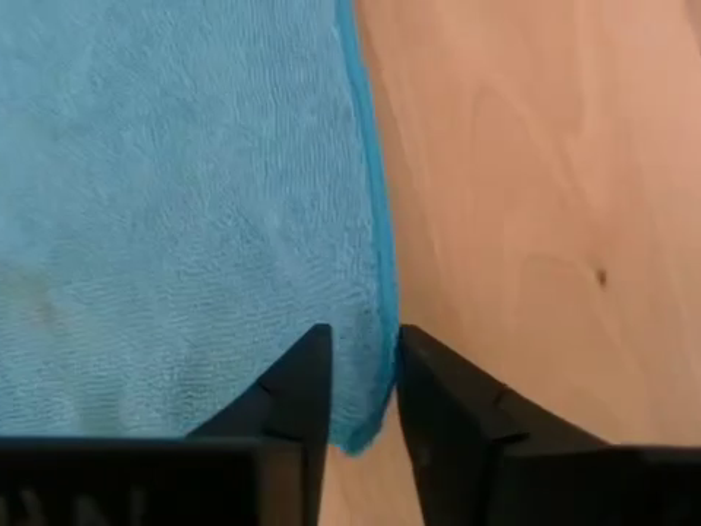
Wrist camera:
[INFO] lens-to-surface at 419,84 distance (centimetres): 15.3
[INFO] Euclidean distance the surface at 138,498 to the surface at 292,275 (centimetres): 11.3
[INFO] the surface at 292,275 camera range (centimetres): 14.6
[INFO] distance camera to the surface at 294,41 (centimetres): 15.5
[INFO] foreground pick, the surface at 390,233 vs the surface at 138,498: surface at 138,498
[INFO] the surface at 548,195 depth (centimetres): 14.6
